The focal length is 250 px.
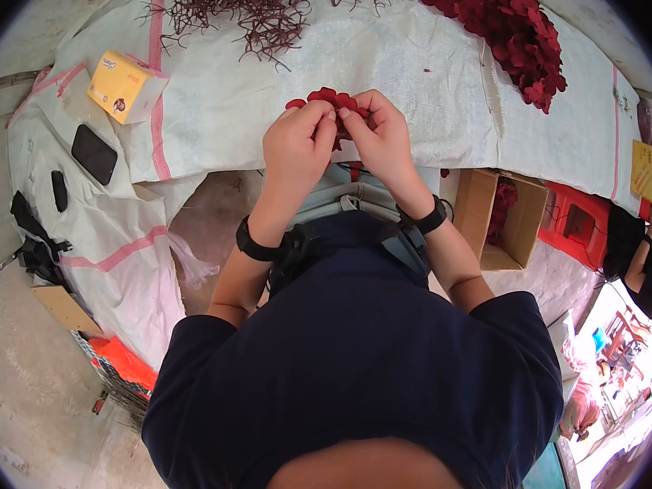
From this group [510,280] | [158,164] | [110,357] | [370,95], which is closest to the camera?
[370,95]

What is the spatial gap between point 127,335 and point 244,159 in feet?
2.179

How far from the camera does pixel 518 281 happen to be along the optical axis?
117.3 cm

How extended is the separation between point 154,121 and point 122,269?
0.442 meters

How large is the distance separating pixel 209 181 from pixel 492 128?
105.7 centimetres

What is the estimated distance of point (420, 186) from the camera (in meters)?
0.253

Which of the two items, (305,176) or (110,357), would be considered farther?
(110,357)

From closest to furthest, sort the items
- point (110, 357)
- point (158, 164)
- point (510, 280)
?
point (158, 164)
point (110, 357)
point (510, 280)

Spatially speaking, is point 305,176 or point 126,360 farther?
point 126,360

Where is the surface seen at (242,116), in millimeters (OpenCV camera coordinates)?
(-125, -195, 328)

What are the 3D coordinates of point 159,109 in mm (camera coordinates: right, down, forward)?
(-282, -236, 310)

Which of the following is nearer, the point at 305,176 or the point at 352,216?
the point at 305,176

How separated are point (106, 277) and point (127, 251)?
9.9 centimetres

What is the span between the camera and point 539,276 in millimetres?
1158

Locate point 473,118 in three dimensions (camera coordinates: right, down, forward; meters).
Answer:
(0.239, -0.206, 0.314)

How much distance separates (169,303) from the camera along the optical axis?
737mm

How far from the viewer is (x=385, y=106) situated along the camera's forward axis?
0.682 feet

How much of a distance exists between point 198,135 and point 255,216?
20.6 cm

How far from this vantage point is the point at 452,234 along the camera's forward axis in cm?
27.6

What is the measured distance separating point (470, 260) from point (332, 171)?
26.3 cm

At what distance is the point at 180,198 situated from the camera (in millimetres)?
623

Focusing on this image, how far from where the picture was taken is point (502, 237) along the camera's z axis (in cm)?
95.4

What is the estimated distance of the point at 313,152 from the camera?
0.214 meters
